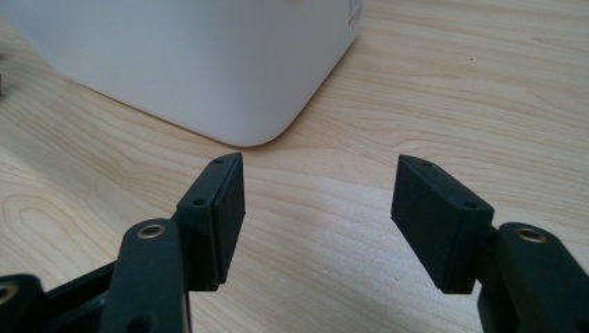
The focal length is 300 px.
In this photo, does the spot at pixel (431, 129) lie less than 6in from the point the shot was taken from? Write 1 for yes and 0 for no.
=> 0
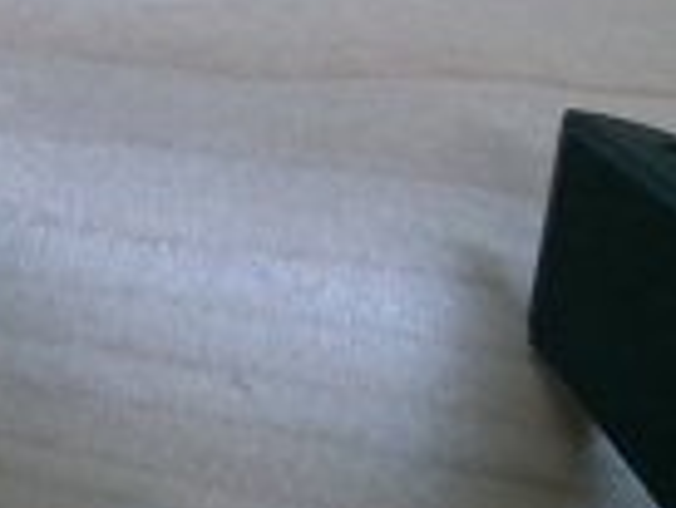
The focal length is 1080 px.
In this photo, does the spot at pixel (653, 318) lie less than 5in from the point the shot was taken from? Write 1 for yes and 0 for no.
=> 1
